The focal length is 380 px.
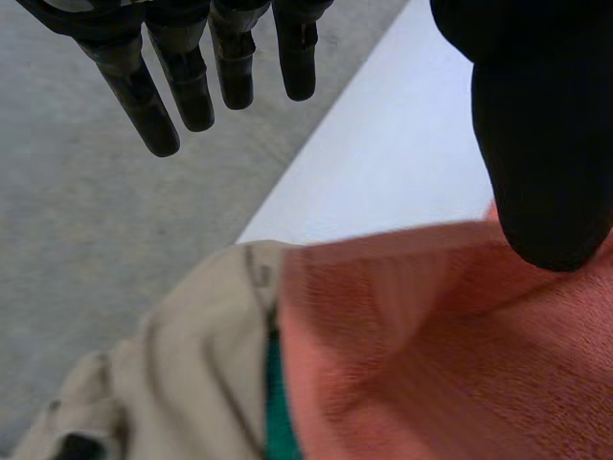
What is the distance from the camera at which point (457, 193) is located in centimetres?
27.3

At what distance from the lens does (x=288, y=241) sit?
0.445 m

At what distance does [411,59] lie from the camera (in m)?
0.495

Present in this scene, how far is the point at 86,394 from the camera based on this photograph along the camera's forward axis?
0.719ft

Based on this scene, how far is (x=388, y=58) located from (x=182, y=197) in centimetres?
37.9

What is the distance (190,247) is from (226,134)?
0.597 feet

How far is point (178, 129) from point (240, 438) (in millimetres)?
479

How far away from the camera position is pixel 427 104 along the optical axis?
1.255 ft

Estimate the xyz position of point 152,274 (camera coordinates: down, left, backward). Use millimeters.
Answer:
(61, 229, -555)

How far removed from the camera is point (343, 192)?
0.411 m

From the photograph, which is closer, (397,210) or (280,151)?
(397,210)

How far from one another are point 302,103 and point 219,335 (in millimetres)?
501

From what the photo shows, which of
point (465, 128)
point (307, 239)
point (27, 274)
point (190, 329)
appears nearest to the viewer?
point (190, 329)

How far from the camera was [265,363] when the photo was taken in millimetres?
197

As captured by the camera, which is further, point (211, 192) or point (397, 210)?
point (211, 192)

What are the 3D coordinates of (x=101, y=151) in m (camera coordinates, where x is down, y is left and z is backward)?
(-0.110, 0.280, -0.506)

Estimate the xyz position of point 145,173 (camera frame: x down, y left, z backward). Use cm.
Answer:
(-8.5, 23.1, -53.3)

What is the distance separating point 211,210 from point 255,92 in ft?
0.647

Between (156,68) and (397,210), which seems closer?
(397,210)

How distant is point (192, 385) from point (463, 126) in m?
0.281

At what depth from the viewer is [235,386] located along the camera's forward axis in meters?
0.184

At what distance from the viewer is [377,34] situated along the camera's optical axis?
26.43 inches

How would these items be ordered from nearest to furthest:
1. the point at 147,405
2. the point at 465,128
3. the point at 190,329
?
the point at 147,405
the point at 190,329
the point at 465,128
